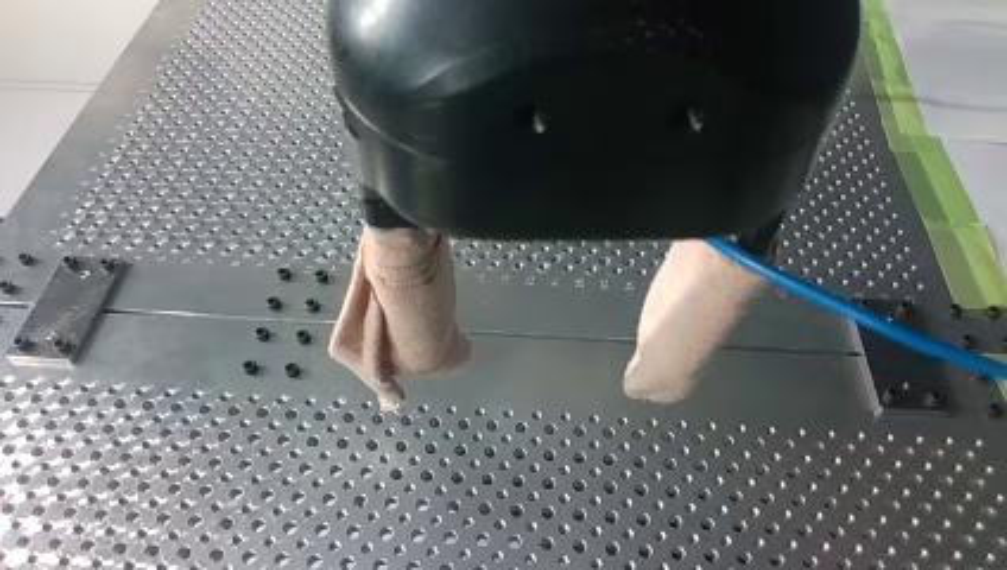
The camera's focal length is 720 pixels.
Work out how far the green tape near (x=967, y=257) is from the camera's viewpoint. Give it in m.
0.599
